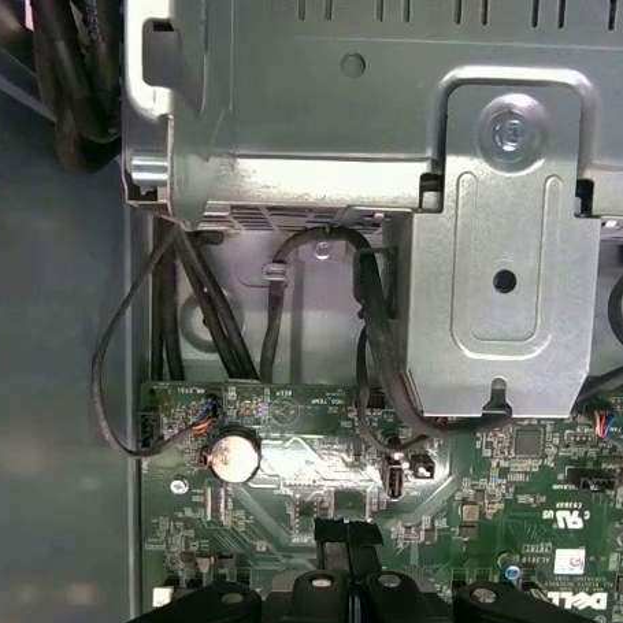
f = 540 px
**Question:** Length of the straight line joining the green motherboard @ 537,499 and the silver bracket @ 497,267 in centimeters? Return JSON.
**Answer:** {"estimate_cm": 13.8}

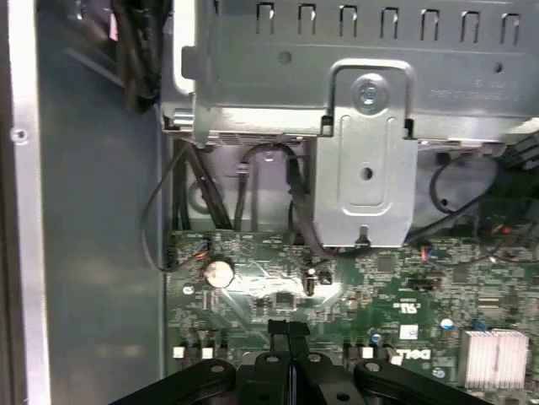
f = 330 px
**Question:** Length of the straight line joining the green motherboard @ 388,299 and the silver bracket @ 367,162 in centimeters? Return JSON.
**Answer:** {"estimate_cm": 14.0}

